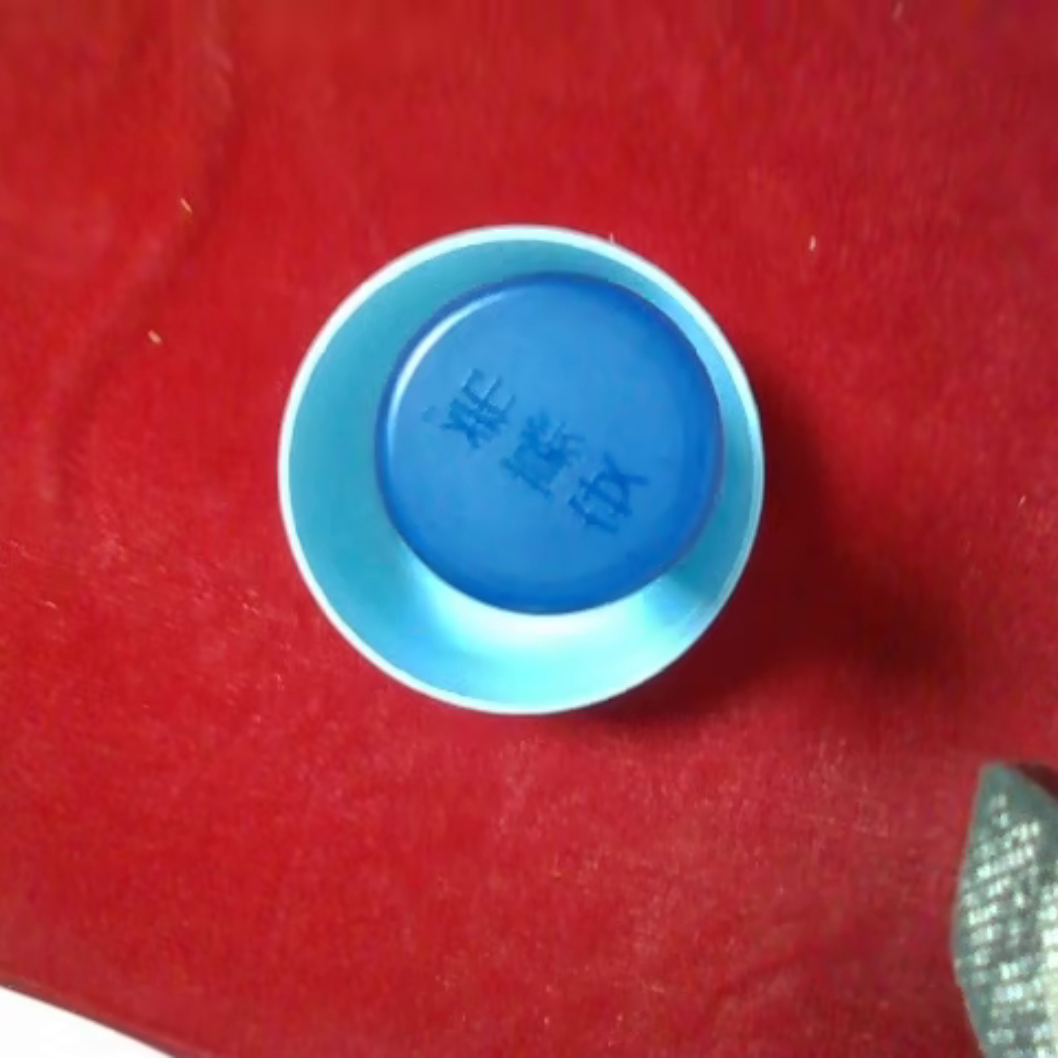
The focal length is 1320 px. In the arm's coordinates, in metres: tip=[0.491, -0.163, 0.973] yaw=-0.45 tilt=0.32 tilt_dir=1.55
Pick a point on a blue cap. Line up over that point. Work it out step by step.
Blue cap: pixel (549, 439)
Going straight down, the gripper lands at: (529, 552)
Error right in the image ≈ 0.008 m
Error up in the image ≈ 0.037 m
Image right, in the arm's axes = (cos(yaw), sin(yaw)) = (cos(-0.45), sin(-0.45)) = (0.900, -0.435)
Image up, in the arm's axes = (-sin(yaw), cos(yaw)) = (0.435, 0.900)
Move = error right × image right + error up × image up = 0.008 × (0.900, -0.435) + 0.037 × (0.435, 0.900) = (0.023, 0.030) m
Goal = tip + move = (0.491, -0.163) + (0.023, 0.030) = (0.514, -0.133) m
Distance to move = √(0.023² + 0.030²) = 0.038 m
Lined up before moving (within 0.02 m)? 0.038 ≥ 0.02, so no
